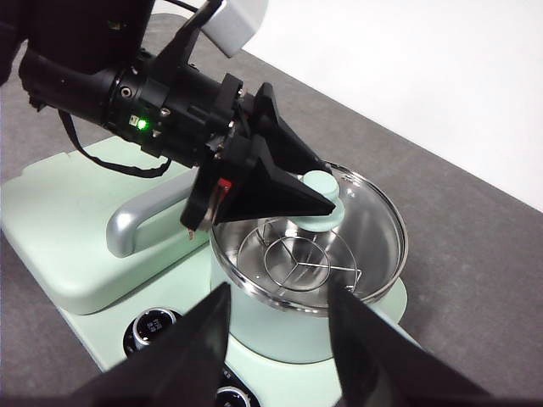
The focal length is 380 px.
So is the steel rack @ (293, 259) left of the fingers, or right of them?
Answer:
right
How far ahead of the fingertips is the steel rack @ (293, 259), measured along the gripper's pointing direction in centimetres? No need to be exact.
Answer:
approx. 22 centimetres
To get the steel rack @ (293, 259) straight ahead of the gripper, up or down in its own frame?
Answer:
down
